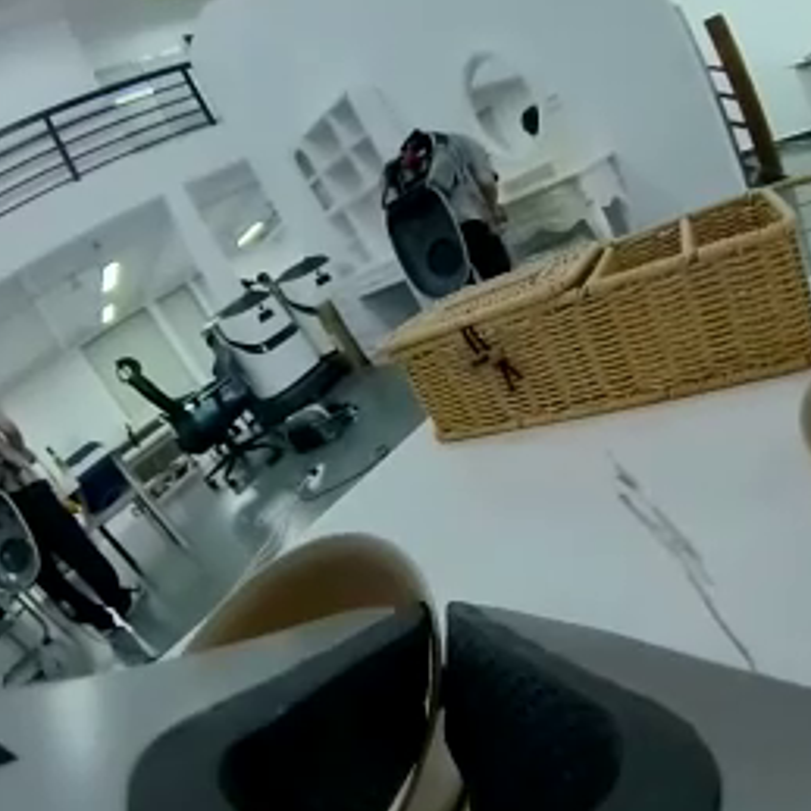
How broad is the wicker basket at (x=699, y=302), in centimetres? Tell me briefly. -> Best guess: 11.5 centimetres.
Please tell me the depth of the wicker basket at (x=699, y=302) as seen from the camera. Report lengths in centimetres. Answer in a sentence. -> The wicker basket at (x=699, y=302) sits about 26.3 centimetres away.
